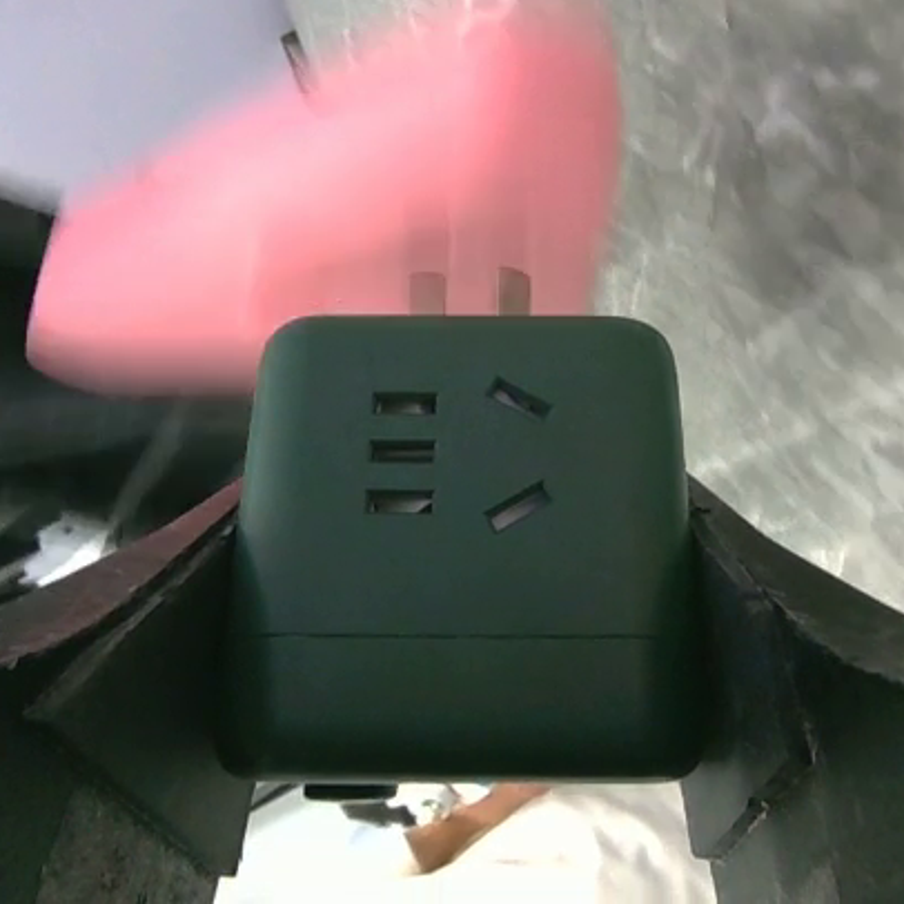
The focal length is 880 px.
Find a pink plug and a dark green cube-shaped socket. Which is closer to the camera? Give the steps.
Pink plug: at (439, 170), depth: about 15.4 cm
Dark green cube-shaped socket: at (466, 597), depth: about 10.0 cm
Depths: 10.0 < 15.4
Answer: dark green cube-shaped socket
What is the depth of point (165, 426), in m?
0.207
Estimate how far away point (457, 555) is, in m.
0.102
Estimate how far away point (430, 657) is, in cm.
9.8
